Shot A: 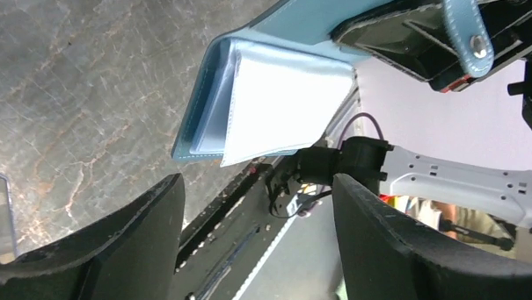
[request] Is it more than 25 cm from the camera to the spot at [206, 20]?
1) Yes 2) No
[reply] 1
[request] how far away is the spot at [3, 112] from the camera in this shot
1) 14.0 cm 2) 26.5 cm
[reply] 2
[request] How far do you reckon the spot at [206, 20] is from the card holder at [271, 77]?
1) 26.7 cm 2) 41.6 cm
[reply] 1
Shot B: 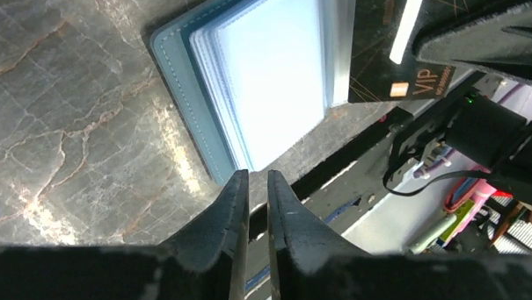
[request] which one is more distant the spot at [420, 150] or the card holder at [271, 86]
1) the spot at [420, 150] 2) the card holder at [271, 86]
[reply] 1
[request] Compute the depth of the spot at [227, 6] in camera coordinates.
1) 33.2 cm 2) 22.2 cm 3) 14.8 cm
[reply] 3
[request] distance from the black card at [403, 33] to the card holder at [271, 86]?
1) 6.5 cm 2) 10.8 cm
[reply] 1
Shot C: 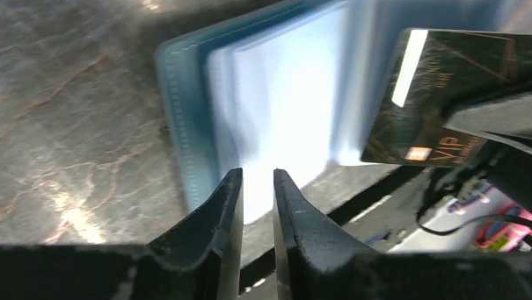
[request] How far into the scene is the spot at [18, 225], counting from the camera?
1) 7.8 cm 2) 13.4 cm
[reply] 2
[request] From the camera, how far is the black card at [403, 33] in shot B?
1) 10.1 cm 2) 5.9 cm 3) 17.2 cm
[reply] 3
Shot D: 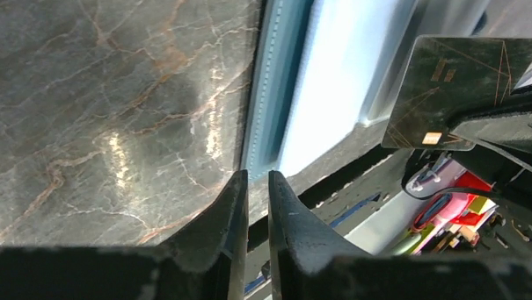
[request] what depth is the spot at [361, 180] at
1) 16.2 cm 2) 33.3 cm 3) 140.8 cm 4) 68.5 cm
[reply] 2
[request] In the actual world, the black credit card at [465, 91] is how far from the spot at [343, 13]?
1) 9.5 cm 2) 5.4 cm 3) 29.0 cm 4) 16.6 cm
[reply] 1
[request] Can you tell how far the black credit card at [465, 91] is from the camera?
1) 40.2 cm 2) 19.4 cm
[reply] 2
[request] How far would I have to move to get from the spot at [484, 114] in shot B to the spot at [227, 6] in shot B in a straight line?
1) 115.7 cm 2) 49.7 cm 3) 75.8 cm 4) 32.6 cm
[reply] 4
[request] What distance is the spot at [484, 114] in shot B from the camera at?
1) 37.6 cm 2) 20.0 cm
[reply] 1
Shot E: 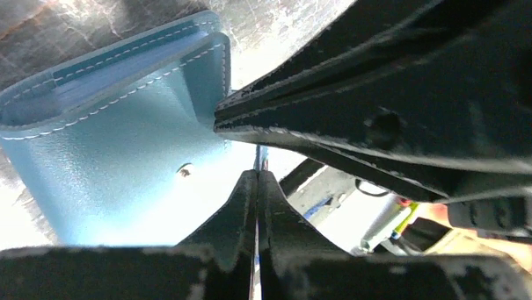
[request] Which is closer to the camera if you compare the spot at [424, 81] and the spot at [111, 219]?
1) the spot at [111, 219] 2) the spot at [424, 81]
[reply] 2
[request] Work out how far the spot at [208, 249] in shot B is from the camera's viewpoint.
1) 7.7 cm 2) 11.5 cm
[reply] 1
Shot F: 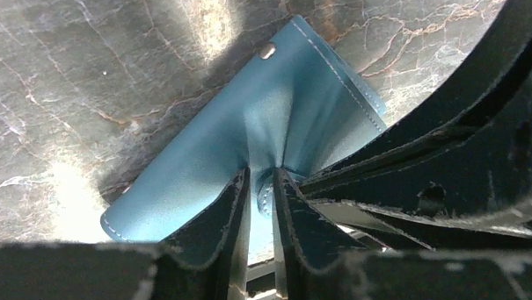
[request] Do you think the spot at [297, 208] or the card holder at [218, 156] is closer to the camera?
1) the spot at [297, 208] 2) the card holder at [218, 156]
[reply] 1
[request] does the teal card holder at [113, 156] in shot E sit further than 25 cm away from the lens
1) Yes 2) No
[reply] 2
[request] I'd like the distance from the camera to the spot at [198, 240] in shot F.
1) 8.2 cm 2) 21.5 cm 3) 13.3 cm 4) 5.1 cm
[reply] 1
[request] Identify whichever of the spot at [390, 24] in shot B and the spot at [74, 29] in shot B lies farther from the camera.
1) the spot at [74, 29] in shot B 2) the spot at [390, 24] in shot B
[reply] 2
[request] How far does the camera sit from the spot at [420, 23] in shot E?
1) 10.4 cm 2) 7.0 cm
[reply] 2
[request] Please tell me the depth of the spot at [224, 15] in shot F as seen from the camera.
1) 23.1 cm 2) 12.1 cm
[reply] 2
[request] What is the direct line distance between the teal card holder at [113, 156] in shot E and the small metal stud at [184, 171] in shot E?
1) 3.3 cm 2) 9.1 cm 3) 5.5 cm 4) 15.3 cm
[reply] 1
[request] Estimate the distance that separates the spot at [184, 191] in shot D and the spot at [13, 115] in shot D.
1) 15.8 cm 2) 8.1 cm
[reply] 2
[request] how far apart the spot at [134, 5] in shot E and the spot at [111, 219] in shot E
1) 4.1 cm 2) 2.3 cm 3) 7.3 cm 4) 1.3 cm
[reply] 3
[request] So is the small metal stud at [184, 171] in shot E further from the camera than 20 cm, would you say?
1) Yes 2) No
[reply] 2
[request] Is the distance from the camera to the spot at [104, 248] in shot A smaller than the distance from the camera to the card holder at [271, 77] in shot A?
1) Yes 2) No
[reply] 1
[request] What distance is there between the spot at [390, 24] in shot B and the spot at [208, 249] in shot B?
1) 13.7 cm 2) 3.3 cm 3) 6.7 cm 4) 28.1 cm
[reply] 1
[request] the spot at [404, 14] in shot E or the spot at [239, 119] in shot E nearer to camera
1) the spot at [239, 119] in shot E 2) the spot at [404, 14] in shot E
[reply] 2
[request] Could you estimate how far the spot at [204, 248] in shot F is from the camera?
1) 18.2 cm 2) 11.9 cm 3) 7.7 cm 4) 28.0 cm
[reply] 3
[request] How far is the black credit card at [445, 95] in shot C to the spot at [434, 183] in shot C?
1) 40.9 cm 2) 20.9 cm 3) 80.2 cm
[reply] 2
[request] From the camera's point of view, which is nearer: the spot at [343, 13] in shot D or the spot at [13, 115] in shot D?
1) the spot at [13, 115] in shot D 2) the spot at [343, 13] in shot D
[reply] 1
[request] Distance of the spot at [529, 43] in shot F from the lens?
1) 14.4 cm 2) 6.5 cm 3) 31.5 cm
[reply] 2
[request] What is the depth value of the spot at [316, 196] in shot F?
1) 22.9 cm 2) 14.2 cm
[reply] 2
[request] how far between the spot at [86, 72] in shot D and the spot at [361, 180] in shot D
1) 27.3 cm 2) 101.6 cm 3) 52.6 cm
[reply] 1
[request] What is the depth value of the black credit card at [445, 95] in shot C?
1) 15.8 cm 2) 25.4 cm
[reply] 1
